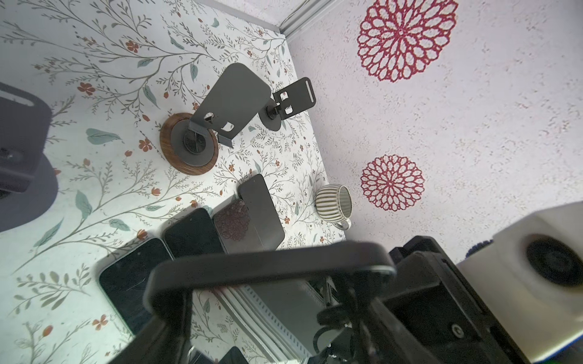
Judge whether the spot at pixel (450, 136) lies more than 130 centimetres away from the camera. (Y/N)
N.
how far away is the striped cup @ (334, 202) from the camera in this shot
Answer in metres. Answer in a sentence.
Measured from the camera, the striped cup @ (334, 202) is 0.530 metres away.
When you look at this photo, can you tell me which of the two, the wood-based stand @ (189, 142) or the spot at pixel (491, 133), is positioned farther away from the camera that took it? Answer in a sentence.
Checking the wood-based stand @ (189, 142) against the spot at pixel (491, 133), the farther from the camera turns out to be the spot at pixel (491, 133).
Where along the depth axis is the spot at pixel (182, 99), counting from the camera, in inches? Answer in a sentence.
From the viewpoint of this photo, the spot at pixel (182, 99) is 13.0 inches away.
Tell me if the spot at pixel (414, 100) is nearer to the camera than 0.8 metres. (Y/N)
Y.
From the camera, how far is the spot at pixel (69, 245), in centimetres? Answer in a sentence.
Relative to the camera, the spot at pixel (69, 245) sits at a depth of 20.7 centimetres.
